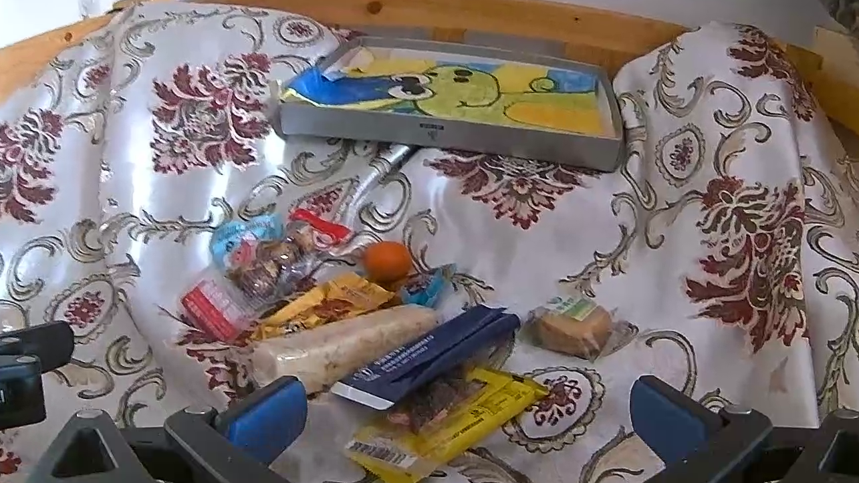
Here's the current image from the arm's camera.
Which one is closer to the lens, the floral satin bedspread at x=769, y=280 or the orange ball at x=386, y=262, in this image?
The floral satin bedspread is closest.

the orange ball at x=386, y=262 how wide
1.5 inches, roughly.

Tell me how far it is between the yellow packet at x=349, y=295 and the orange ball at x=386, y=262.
About 1.7 inches, straight-line.

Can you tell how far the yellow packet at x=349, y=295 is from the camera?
It's roughly 14.8 inches from the lens.

